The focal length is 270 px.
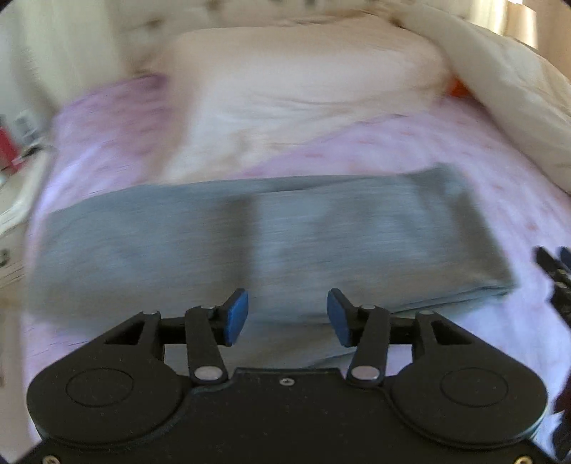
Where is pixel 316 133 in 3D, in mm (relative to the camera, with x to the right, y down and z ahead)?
(43, -158, 392)

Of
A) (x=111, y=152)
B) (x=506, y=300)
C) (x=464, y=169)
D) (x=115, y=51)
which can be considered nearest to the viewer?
(x=506, y=300)

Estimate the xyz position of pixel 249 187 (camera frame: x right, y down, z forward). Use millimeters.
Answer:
(-47, -58, 313)

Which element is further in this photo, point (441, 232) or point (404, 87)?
point (404, 87)

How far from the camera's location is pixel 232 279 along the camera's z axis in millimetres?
250

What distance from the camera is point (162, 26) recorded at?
48.1 centimetres

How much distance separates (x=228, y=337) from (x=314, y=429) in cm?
5.8

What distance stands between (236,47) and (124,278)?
388 millimetres

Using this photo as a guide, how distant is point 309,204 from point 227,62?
0.829ft

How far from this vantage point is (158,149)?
381 millimetres

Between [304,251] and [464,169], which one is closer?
[304,251]

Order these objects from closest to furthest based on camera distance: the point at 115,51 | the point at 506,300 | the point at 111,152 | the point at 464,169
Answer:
the point at 506,300 → the point at 464,169 → the point at 111,152 → the point at 115,51

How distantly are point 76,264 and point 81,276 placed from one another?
0.073ft

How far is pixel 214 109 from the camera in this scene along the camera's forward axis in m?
0.338

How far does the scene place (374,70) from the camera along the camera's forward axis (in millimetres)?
402

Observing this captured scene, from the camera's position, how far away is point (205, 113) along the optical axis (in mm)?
335

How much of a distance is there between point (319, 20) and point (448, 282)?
0.734m

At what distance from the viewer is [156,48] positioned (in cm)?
51.6

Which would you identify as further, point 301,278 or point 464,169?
point 464,169

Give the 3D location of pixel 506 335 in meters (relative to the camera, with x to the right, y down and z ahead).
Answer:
(0.241, 0.110, 0.206)

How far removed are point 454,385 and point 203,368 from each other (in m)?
0.066

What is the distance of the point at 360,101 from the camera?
1.395ft

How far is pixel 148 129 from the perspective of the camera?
44.4 cm
